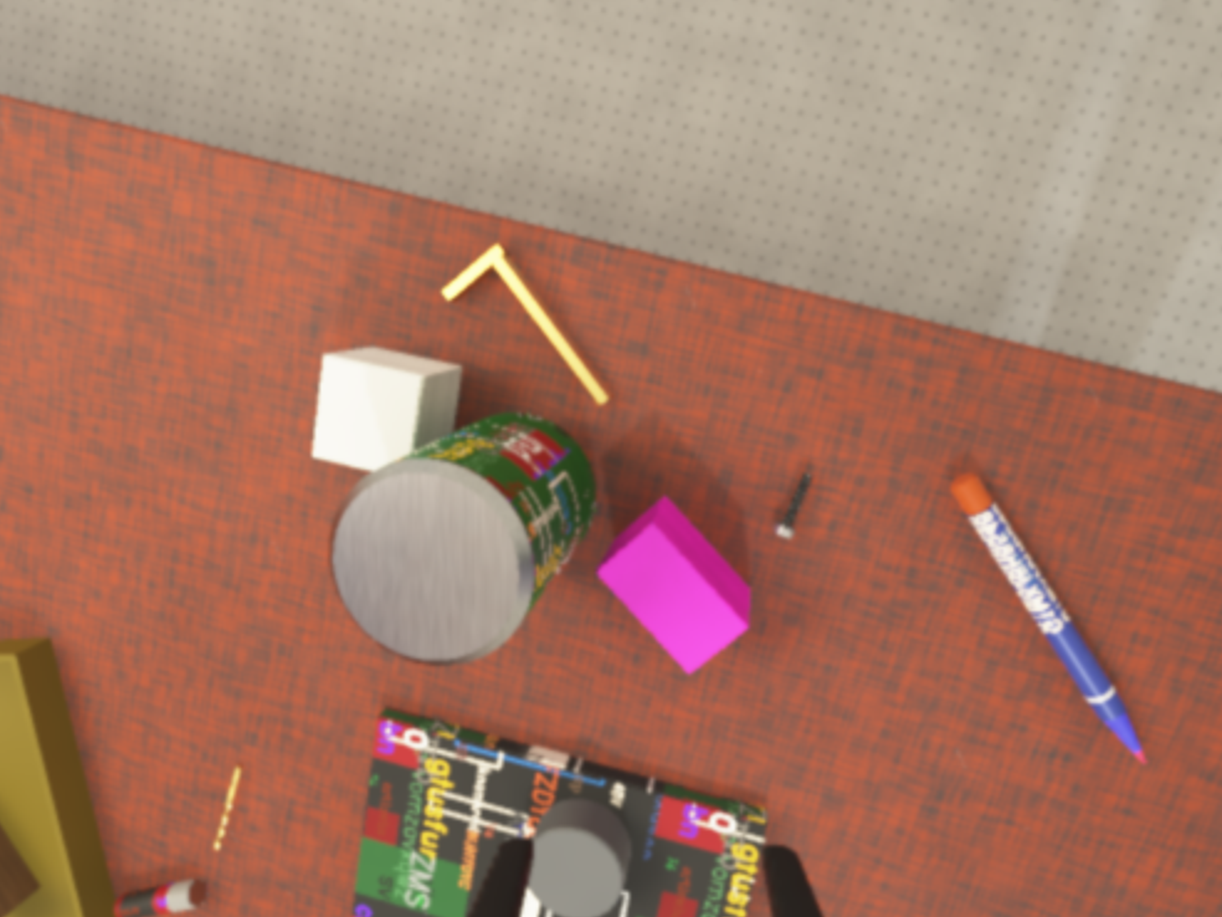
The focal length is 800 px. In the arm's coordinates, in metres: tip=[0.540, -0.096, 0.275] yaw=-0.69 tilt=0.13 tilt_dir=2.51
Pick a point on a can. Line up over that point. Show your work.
Can: pixel (460, 538)
Spot straight below the gripper: (728, 466)
Error right in the image ≈ -0.083 m
Error up in the image ≈ -0.003 m
Image right, in the arm's axes = (cos(yaw), sin(yaw)) = (cos(-0.69), sin(-0.69)) = (0.771, -0.637)
Image up, in the arm's axes = (-sin(yaw), cos(yaw)) = (0.637, 0.771)
Move = error right * image right + error up * image up = -0.083 * (0.771, -0.637) + (-0.003) * (0.637, 0.771) = (-0.066, 0.051) m
Target = tip + move = (0.540, -0.096) + (-0.066, 0.051) = (0.474, -0.045) m
Distance to move = sqrt((-0.066)^2 + 0.051^2) = 0.083 m
Lined up before the move (within 0.02 m)? 0.083 >= 0.02, so no
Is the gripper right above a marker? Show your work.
Marker: pixel (1044, 607)
Spot straight below the gripper: (728, 466)
Error right in the image ≈ 0.134 m
Error up in the image ≈ -0.050 m
Image right, in the arm's axes = (cos(yaw), sin(yaw)) = (cos(-0.69), sin(-0.69)) = (0.771, -0.637)
Image up, in the arm's axes = (-sin(yaw), cos(yaw)) = (0.637, 0.771)
Move = error right * image right + error up * image up = 0.134 * (0.771, -0.637) + (-0.050) * (0.637, 0.771) = (0.071, -0.124) m
Target = tip + move = (0.540, -0.096) + (0.071, -0.124) = (0.611, -0.220) m
Distance to move = sqrt(0.071^2 + (-0.124)^2) = 0.143 m
Lined up (within 0.02 m)? 0.143 >= 0.02, so no
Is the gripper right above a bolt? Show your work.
Bolt: pixel (793, 508)
Spot straight below the gripper: (728, 466)
Error right in the image ≈ 0.029 m
Error up in the image ≈ -0.015 m
Image right, in the arm's axes = (cos(yaw), sin(yaw)) = (cos(-0.69), sin(-0.69)) = (0.771, -0.637)
Image up, in the arm's axes = (-sin(yaw), cos(yaw)) = (0.637, 0.771)
Move = error right * image right + error up * image up = 0.029 * (0.771, -0.637) + (-0.015) * (0.637, 0.771) = (0.013, -0.030) m
Target = tip + move = (0.540, -0.096) + (0.013, -0.030) = (0.553, -0.126) m
Distance to move = sqrt(0.013^2 + (-0.030)^2) = 0.033 m
Lined up (within 0.02 m)? 0.033 >= 0.02, so no
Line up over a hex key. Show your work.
Hex key: pixel (535, 309)
Spot straight below the gripper: (728, 466)
Error right in the image ≈ -0.086 m
Error up in the image ≈ 0.069 m
Image right, in the arm's axes = (cos(yaw), sin(yaw)) = (cos(-0.69), sin(-0.69)) = (0.771, -0.637)
Image up, in the arm's axes = (-sin(yaw), cos(yaw)) = (0.637, 0.771)
Move = error right * image right + error up * image up = -0.086 * (0.771, -0.637) + 0.069 * (0.637, 0.771) = (-0.022, 0.108) m
Target = tip + move = (0.540, -0.096) + (-0.022, 0.108) = (0.518, 0.012) m
Distance to move = sqrt((-0.022)^2 + 0.108^2) = 0.110 m
Lined up before the move (within 0.02 m)? 0.110 >= 0.02, so no
